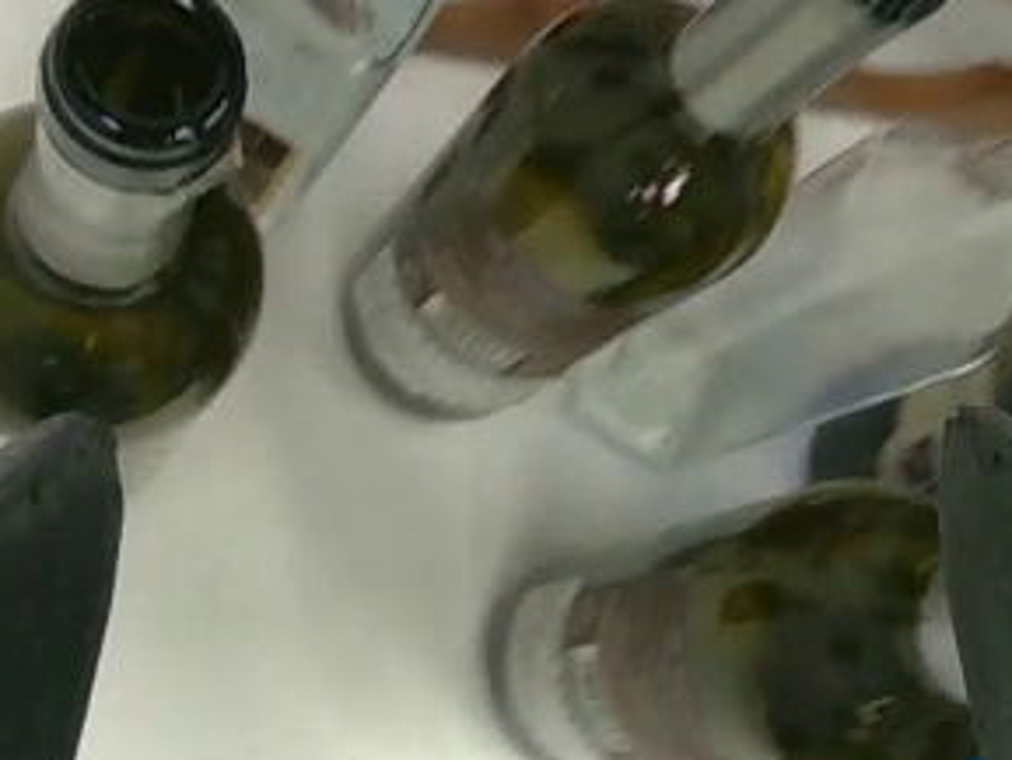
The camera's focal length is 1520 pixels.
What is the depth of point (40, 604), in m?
0.124
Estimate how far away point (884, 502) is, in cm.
33.9
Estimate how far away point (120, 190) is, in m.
0.220
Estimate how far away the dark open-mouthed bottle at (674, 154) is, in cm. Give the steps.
Actual span ≈ 7.0 cm
Edges: (586, 9), (739, 261)
Span in the image = √((739 − 586)² + (261 − 9)²) = 295 px
Depth = focal length × actual span / span in the image = 1520 × 7.0 / 295 = 36.1 cm
